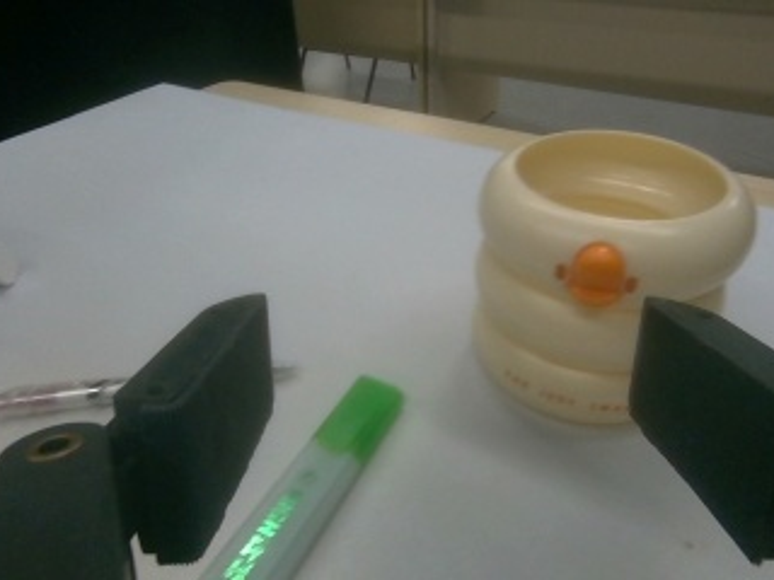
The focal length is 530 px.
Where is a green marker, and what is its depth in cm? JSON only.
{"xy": [267, 549], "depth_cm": 17.8}
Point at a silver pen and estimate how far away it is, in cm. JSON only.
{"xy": [32, 399], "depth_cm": 24.1}
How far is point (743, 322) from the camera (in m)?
0.277
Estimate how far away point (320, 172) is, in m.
0.431
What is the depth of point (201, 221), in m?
0.377
